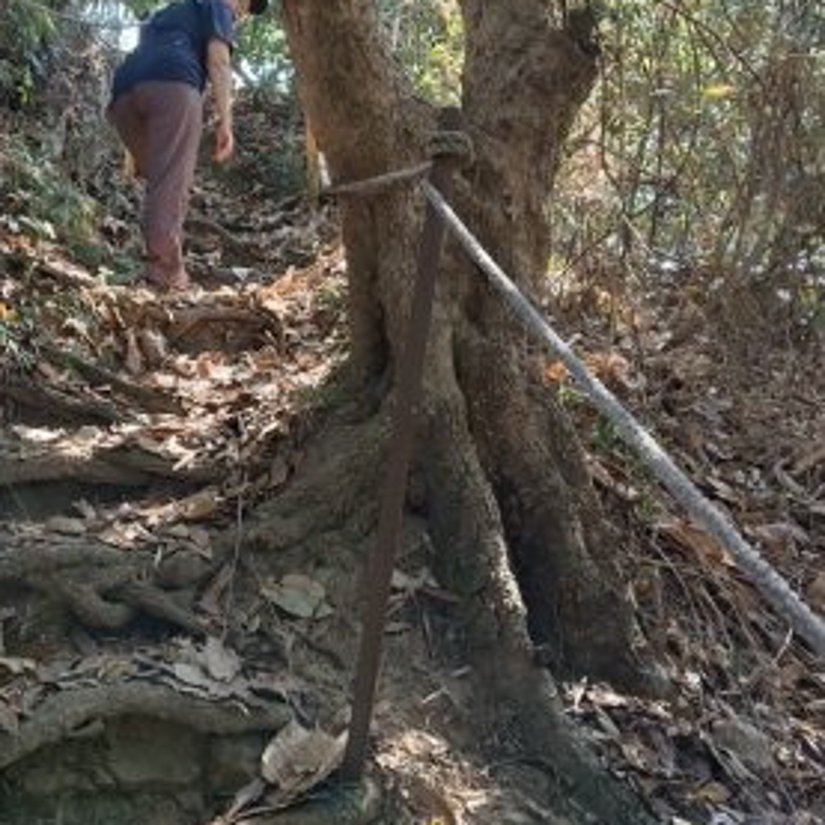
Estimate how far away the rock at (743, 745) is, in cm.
418.8
